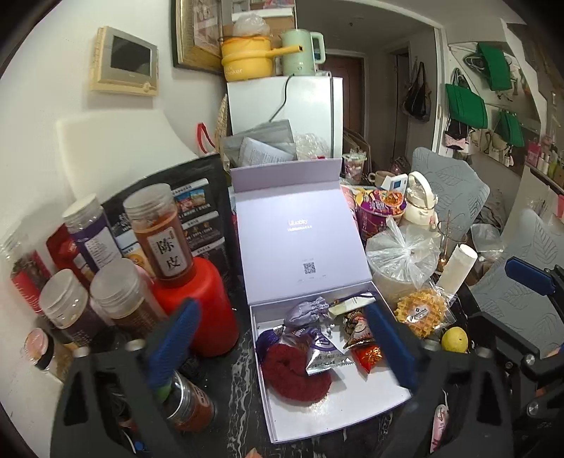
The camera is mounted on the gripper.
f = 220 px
**Question:** What's the camera depth reading for the bagged container at (402, 260), in centimetres?
**Answer:** 33.9 cm.

**Question:** What distance separates the open lavender gift box at (352, 412) from the red fluffy scrunchie at (292, 373), in centimetres?
**Answer:** 11.5 cm.

**Question:** Distance from the wrapped waffle at (419, 313) to the silver snack packet at (323, 363), in centimetres?
**Answer:** 19.6 cm.

**Question:** Depth to the purple satin pouch at (306, 313), please. (Unit: centimetres)
**Answer:** 31.8 cm.

**Question:** Please report the distance between the lens and the red bottle at (215, 314). (Unit: centimetres)
**Answer:** 27.1 cm.

